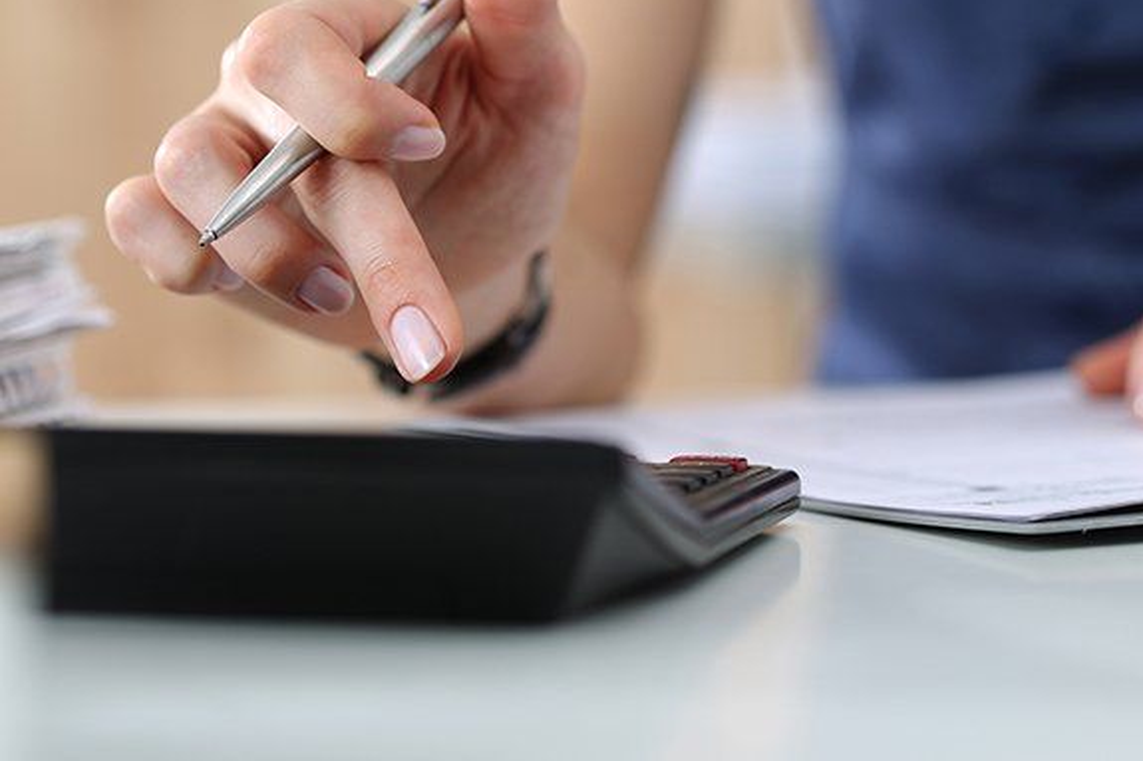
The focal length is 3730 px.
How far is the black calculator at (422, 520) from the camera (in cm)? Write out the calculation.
Edge pixels: (47, 492), (797, 506)
Real size ≈ 13.4 cm
Apparent size = √((797 − 47)² + (506 − 492)²) = 750 px
Depth = focal length × real size ÷ apparent size = 3730 × 13.4 ÷ 750 = 66.6 cm
